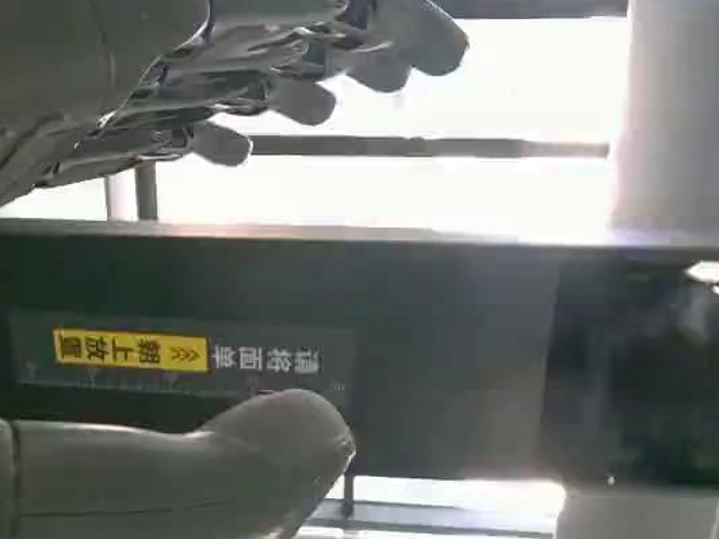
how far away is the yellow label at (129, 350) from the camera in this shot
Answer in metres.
0.311 m
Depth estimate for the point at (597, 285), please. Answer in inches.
11.7 in
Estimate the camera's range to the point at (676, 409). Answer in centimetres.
31.5 cm
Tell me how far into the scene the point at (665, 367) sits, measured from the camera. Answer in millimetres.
308 mm
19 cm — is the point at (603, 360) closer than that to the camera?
no
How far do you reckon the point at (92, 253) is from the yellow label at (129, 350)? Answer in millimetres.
57 mm
